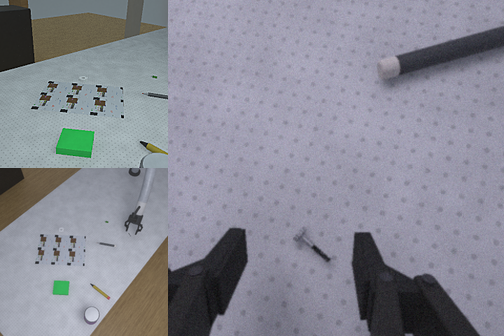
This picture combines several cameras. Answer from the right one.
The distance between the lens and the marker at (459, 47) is 170 millimeters.
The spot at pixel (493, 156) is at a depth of 165 millimeters.
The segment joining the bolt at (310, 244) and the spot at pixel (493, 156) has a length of 131 millimeters.
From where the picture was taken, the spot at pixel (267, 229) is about 156 millimeters away.
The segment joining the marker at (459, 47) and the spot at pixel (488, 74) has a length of 30 millimeters.
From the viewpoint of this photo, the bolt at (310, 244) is 147 millimeters away.
